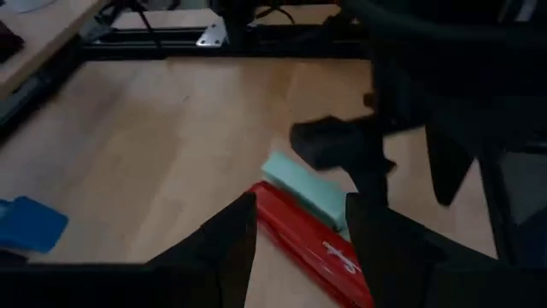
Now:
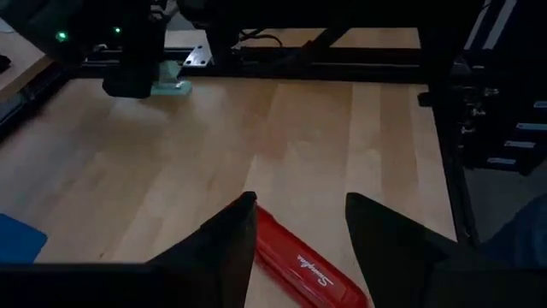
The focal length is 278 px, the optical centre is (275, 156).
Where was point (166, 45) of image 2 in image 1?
[178, 25]
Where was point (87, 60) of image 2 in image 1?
[100, 42]
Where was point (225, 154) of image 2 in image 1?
[243, 137]
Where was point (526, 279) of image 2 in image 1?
on the gripper
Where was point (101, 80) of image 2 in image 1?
[115, 63]
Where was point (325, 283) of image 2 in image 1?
[353, 270]
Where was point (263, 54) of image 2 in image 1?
[280, 32]
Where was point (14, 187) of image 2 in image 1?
[35, 171]
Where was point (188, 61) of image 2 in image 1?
[202, 40]
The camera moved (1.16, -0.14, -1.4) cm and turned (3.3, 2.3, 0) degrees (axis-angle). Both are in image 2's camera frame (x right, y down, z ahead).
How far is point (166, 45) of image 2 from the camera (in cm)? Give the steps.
Same point in image 1: (178, 25)
Lens distortion: small
Corrected for the turn = (178, 25) rotated by (-3.3, -2.3, 0) degrees = (168, 42)
Disparity in y = 42 - 45 = -3 px, too small to triangulate
Depth ≈ 64.2 cm
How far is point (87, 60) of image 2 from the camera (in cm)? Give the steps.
Same point in image 1: (100, 42)
Lens distortion: small
Corrected for the turn = (100, 42) rotated by (-3.3, -2.3, 0) degrees = (88, 58)
Disparity in y = 58 - 60 = -2 px, too small to triangulate
Depth ≈ 61.8 cm
